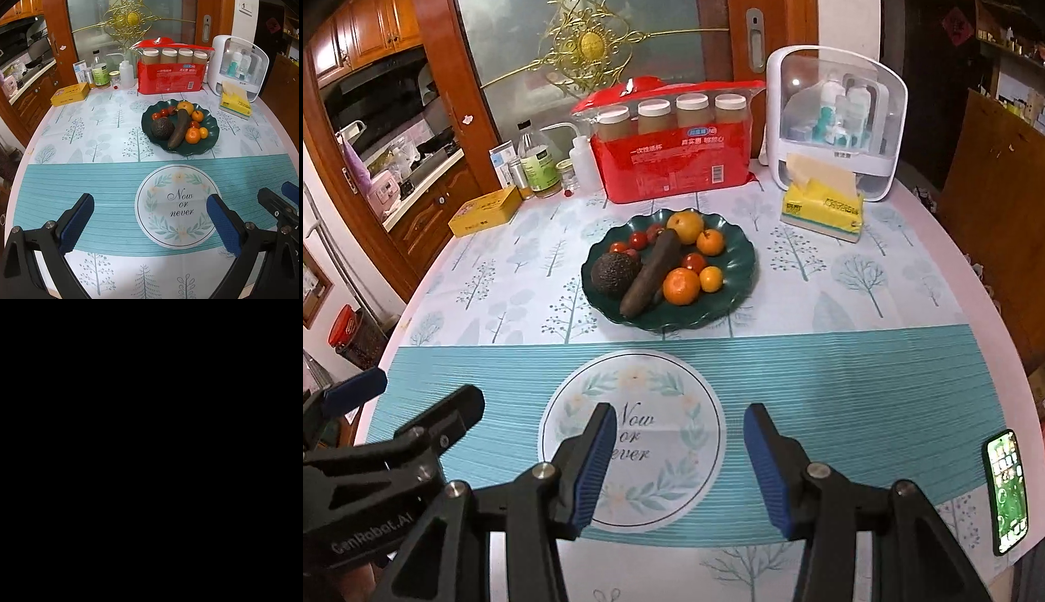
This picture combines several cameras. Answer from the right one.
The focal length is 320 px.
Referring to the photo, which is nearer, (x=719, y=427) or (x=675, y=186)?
(x=719, y=427)

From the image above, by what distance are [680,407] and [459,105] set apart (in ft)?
2.820

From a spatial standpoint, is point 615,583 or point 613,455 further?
point 613,455

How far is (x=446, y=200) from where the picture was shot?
4.381 feet

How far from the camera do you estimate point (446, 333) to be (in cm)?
42.6

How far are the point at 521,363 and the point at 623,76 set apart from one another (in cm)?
62.5

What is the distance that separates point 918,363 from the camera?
0.293 meters

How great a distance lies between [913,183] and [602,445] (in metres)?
3.083

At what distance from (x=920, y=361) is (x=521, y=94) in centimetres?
93.7

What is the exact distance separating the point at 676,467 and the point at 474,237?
0.666 metres

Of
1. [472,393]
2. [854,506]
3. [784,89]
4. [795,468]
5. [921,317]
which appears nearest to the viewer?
[854,506]

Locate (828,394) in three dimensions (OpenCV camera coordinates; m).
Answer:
(0.165, 0.097, 0.292)

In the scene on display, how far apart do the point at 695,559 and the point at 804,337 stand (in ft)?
0.879

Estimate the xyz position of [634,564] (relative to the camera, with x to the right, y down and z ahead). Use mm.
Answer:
(-37, 234, 205)

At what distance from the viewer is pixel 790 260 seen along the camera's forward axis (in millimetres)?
431

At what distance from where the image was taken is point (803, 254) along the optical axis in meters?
0.436

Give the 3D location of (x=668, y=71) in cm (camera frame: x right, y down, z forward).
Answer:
(-1.4, -52.6, 57.4)

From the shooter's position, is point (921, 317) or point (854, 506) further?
point (921, 317)

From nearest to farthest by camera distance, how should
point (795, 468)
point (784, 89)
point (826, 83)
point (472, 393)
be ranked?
point (795, 468) → point (472, 393) → point (784, 89) → point (826, 83)

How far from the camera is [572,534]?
0.058 meters

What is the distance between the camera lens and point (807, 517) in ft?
0.195

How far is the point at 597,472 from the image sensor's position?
3.31 inches

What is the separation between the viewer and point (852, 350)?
32.2 centimetres
